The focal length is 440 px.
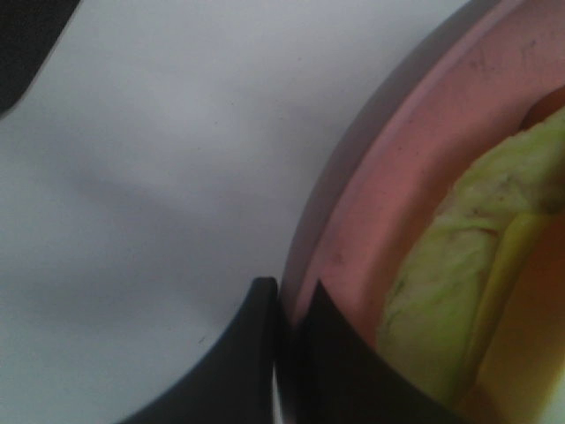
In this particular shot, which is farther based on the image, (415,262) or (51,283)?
(51,283)

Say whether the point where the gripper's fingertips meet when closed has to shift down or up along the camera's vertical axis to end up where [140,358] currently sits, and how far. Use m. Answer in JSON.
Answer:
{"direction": "down", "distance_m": 0.060}

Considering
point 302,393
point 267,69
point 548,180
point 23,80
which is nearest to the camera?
point 302,393

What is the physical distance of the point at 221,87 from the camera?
0.20 meters

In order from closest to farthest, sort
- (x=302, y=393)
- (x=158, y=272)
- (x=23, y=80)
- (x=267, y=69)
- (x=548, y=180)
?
1. (x=302, y=393)
2. (x=548, y=180)
3. (x=23, y=80)
4. (x=267, y=69)
5. (x=158, y=272)

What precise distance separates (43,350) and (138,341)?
0.150 ft

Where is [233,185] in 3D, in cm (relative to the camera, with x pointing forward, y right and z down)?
(22.5, -2.5, -0.5)

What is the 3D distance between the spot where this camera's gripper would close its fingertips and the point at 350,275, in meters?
0.02

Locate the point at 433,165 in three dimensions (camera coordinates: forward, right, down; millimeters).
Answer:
(124, 42, -8)

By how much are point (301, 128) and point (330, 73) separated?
0.03 metres

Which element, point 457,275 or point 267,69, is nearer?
point 457,275

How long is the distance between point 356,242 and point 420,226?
0.02 meters

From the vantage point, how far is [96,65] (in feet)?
0.61

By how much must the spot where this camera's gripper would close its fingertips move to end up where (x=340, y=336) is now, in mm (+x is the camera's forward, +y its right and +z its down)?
(-35, 11, -4)

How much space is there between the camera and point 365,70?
0.731ft

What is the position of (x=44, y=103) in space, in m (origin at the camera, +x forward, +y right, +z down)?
(0.186, -0.099, -0.038)

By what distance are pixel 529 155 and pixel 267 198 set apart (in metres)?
0.14

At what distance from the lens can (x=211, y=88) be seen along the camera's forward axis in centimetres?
20.4

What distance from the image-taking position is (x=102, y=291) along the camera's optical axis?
22.6 cm

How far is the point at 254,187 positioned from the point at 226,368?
0.16 metres

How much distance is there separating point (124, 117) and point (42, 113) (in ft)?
0.11

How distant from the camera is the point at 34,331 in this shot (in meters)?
0.22

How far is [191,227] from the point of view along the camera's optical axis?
228 millimetres

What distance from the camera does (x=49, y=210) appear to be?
203mm

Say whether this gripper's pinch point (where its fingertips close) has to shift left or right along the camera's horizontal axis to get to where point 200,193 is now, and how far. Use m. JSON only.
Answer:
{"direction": "left", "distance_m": 0.041}

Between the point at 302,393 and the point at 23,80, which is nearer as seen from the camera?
the point at 302,393

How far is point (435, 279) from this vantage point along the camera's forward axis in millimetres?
128
